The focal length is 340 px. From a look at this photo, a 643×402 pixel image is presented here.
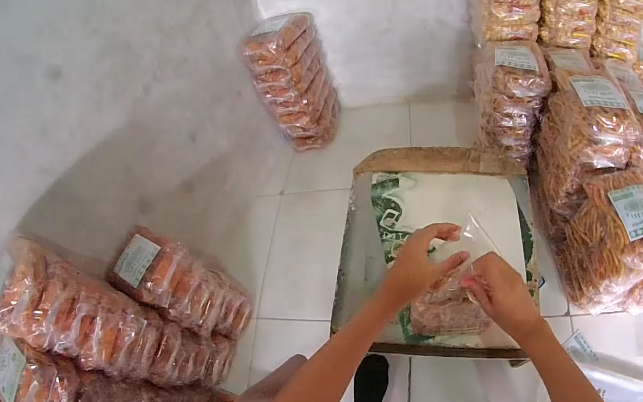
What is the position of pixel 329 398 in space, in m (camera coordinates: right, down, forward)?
(0.003, 0.211, 0.320)

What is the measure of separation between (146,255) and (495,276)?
23.56 inches

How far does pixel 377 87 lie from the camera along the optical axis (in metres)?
1.159

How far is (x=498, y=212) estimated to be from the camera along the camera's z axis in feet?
2.057

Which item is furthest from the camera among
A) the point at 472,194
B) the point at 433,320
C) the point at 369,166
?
the point at 369,166

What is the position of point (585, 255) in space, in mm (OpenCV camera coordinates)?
(533, 91, 527)

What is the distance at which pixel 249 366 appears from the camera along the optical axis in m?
0.776

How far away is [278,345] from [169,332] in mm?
321

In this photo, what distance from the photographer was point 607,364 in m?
0.493

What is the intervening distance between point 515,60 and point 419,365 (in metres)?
0.717

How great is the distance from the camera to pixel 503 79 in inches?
23.65

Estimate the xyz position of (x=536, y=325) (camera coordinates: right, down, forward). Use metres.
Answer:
(0.248, 0.139, 0.314)

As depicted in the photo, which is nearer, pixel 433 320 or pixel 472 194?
pixel 433 320

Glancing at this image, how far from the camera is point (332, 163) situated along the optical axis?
3.671 feet

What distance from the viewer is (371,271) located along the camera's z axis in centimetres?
64.7

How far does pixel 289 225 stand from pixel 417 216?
1.413 feet

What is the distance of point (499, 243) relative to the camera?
59.0 cm

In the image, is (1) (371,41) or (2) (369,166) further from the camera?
(1) (371,41)

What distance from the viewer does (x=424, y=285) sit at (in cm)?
37.8

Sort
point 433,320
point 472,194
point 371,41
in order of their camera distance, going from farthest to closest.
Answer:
point 371,41 > point 472,194 > point 433,320

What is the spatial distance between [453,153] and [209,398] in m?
0.808

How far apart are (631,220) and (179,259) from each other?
0.824m
